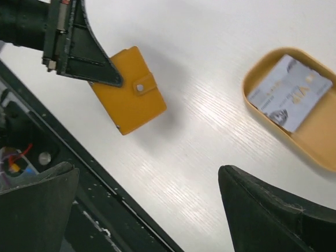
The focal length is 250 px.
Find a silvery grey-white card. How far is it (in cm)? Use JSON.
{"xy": [289, 92], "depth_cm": 34.9}
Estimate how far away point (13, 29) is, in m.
0.275
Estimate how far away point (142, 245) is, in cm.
43.0
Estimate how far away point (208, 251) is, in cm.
39.0
